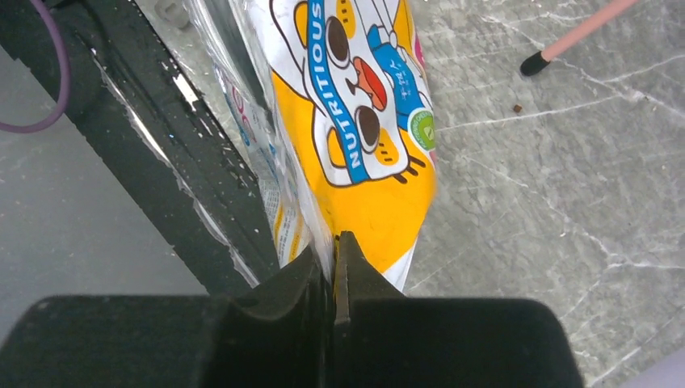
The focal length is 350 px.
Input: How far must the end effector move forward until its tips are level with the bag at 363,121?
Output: Approx. 5.0 cm
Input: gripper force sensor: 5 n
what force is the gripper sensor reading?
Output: it's reading 5 n.
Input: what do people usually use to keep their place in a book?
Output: a bookmark
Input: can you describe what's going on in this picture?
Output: a dark gripper is reaching toward a shiny, colorful package with a cartoon animal face on it. the package lies on a grey marbled surface, with a dark strip along its left side. there's also a purple cable on the left and a thin pinkish stick with a black tip at the top right.
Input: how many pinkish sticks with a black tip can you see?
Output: there's just one.
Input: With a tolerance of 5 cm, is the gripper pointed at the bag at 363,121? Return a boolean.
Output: True
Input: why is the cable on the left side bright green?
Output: it's actually purple, not green.
